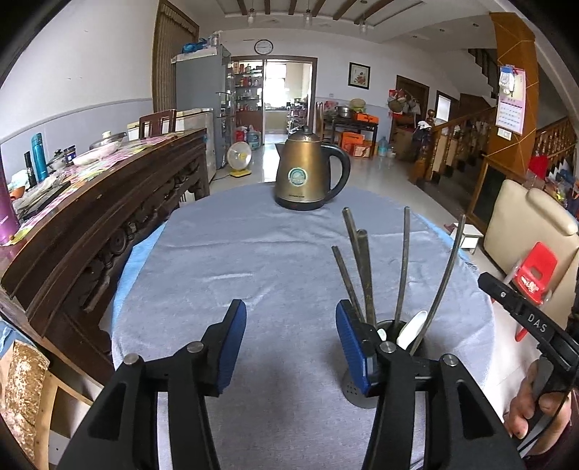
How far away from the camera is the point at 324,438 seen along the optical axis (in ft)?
0.613

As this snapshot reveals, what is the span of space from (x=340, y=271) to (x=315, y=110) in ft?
14.969

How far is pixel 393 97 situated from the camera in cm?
366.4

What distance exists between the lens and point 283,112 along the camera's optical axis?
4.272 meters

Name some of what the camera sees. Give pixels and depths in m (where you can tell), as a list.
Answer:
- cream sofa (532, 224)
- white spoon (409, 331): 0.191 m
- grey tablecloth (253, 260): 0.439 m
- bronze electric kettle (308, 175): 0.570 m
- grey metal utensil cup (356, 392)
- dark carved wooden sideboard (94, 224)

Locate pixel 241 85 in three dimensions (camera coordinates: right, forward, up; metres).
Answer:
(-0.961, 3.520, 3.277)

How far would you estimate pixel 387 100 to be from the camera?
3.740m

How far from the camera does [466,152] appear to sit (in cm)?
242.5

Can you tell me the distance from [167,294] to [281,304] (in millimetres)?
206

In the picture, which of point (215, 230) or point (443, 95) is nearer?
point (215, 230)

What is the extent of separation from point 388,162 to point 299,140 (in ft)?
13.701

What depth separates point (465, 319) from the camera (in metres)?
0.317

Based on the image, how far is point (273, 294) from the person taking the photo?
0.373 metres

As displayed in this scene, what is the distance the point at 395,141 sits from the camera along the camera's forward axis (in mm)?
4196

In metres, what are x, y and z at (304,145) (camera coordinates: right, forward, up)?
(0.042, 0.542, 0.272)

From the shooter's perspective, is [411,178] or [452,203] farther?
[411,178]

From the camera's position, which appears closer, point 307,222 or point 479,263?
point 307,222

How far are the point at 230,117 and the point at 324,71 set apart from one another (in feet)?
7.229
